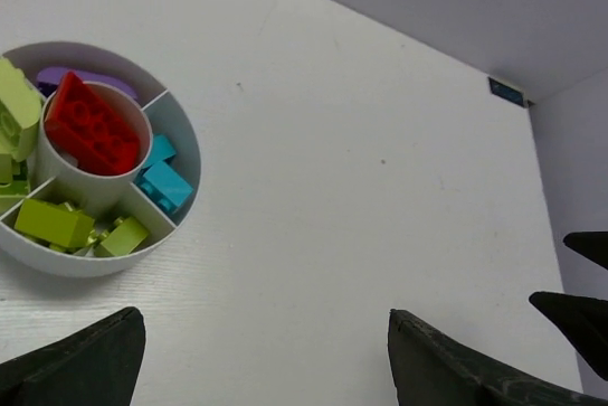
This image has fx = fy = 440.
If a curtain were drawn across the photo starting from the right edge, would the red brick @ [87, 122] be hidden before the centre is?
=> no
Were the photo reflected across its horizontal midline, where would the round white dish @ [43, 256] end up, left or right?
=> left
